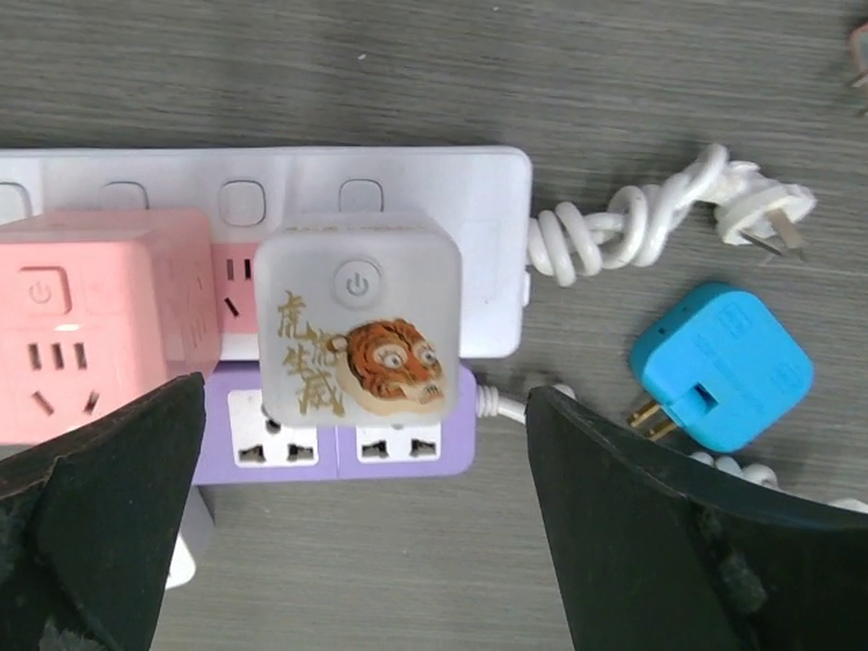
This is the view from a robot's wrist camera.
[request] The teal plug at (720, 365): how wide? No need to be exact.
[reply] My estimate is 6 centimeters.
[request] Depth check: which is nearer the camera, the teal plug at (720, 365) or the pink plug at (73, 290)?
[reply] Should be the pink plug.
